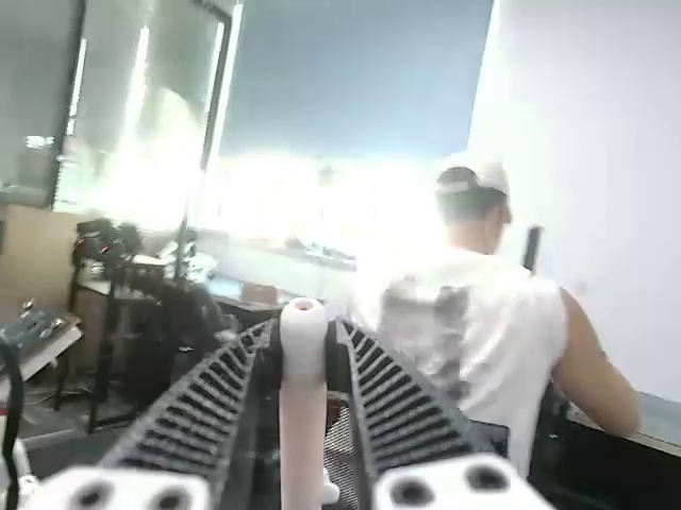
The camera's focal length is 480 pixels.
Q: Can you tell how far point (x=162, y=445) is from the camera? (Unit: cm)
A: 8
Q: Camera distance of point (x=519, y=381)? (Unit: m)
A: 0.74
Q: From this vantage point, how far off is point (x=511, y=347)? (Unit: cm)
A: 74
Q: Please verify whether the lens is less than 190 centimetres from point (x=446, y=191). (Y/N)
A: Y
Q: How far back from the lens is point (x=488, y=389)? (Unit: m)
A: 0.74
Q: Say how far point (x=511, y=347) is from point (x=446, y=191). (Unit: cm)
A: 30
